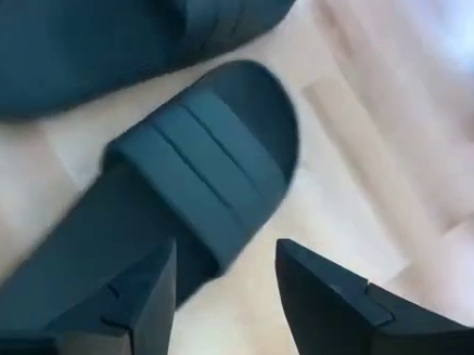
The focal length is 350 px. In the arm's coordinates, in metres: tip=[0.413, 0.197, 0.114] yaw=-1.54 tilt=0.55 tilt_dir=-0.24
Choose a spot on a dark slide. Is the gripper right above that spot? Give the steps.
Dark slide: pixel (37, 54)
Where the gripper would land: (201, 252)
Gap right in the picture ≈ -0.098 m
Gap up in the picture ≈ 0.122 m
Picture right, in the arm's axes = (cos(yaw), sin(yaw)) = (cos(-1.54), sin(-1.54)) = (0.031, -1.000)
Picture up, in the arm's axes = (-sin(yaw), cos(yaw)) = (1.000, 0.031)
Move = gap right × picture right + gap up × picture up = -0.098 × (0.031, -1.000) + 0.122 × (1.000, 0.031) = (0.119, 0.102) m
Goal = tip + move = (0.413, 0.197) + (0.119, 0.102) = (0.532, 0.299) m
Length of the move = √(0.119² + 0.102²) = 0.157 m
Lined up (within 0.02 m)? 0.157 ≥ 0.02, so no
